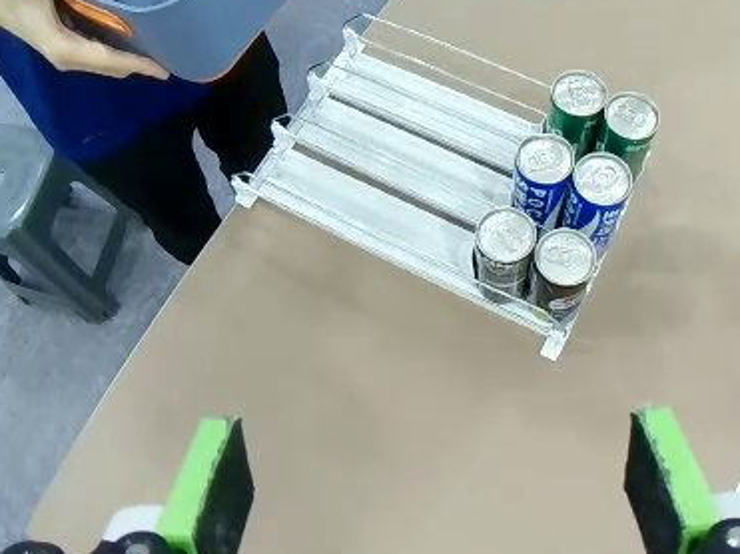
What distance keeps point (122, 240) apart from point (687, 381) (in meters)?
1.49

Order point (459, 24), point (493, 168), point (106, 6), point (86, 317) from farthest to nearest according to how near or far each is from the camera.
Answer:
1. point (86, 317)
2. point (459, 24)
3. point (493, 168)
4. point (106, 6)

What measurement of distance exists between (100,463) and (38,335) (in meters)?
1.18

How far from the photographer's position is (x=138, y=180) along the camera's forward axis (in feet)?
3.21

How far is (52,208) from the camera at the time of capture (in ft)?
4.77

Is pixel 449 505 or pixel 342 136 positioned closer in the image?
pixel 449 505

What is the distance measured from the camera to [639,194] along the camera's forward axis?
724 mm

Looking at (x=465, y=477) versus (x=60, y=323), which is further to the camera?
(x=60, y=323)

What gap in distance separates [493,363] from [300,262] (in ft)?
0.73

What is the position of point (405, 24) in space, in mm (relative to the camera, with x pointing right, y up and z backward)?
(41, 306, -838)

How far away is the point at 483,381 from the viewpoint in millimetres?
681

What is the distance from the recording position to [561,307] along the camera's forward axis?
639 mm

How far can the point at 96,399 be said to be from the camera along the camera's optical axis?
64.94 inches

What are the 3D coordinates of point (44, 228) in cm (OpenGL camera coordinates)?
(-70.2, 9.1, -144.1)

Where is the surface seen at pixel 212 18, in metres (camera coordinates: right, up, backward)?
(-0.121, 0.189, -0.504)

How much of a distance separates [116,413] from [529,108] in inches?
21.90

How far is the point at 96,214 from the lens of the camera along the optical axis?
178.6 cm

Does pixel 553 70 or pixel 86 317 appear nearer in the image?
pixel 553 70

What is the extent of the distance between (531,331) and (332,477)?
0.24 meters

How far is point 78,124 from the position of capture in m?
0.81

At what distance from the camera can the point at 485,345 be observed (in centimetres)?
69.2

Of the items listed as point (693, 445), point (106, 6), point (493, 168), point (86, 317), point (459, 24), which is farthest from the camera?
point (86, 317)

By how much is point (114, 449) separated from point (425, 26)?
1.967 ft
